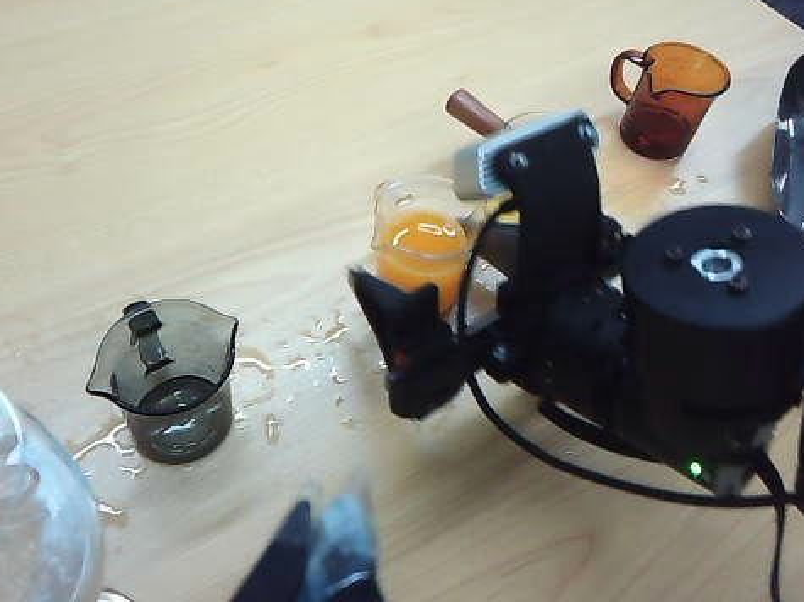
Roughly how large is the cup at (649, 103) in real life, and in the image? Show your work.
Actual span ~ 7.7 cm
Edge pixels: (624, 140), (690, 45)
Apparent span = sqrt((690 - 624)**2 + (140 - 45)**2) = 116 px
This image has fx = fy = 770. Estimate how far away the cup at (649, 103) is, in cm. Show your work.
Depth = focal length * actual span / apparent span = 770 * 7.7 / 116 = 51.1 cm
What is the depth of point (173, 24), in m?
0.592
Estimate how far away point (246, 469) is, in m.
0.372
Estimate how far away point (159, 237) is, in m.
0.458
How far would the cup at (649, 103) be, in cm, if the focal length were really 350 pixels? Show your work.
Depth = focal length * actual span / apparent span = 350 * 7.7 / 116 = 23.2 cm
